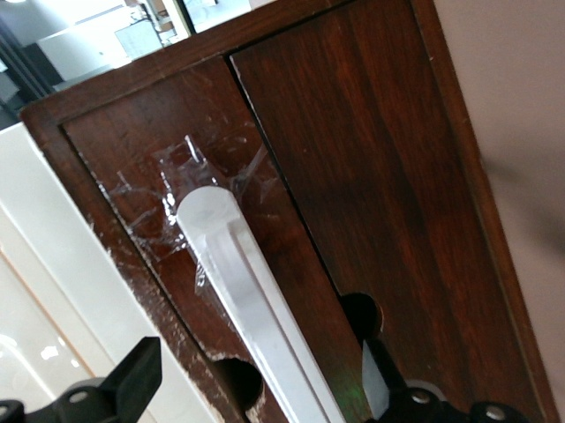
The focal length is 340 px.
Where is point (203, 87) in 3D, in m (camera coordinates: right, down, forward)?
(-0.040, -0.063, 0.167)

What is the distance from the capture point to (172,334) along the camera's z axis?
0.191m

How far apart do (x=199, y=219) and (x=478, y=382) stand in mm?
241

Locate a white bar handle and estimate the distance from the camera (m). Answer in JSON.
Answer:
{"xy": [252, 282], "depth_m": 0.172}

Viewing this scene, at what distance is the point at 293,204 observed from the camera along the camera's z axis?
19.5 cm

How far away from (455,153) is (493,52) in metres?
0.059

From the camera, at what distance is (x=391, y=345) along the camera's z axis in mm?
230

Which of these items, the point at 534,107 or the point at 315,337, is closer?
the point at 534,107

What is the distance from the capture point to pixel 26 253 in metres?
0.173

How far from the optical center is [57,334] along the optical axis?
183mm

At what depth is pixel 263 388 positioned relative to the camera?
0.211m

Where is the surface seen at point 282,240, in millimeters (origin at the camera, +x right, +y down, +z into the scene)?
(-1, 14, 193)

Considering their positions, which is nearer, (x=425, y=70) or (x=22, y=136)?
(x=22, y=136)

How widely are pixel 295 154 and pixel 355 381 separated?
0.152 metres

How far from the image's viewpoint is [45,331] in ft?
0.598

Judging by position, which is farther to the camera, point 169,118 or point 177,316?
point 177,316

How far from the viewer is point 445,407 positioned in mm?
100

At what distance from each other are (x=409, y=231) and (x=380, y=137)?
0.207 feet
